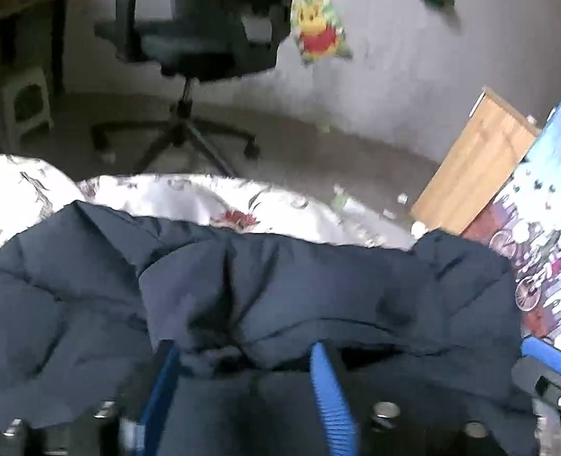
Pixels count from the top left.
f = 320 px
Compute the depth of the spot at (264, 166) in camera coordinates. Give it in centimeters.
133.8 cm
For this image, determine the depth of the spot at (169, 446). Give it in centimeters.
10.2 cm
What depth would a depth sensor at the camera report for the spot at (225, 36)? Give it in centimeters.
67.4 cm
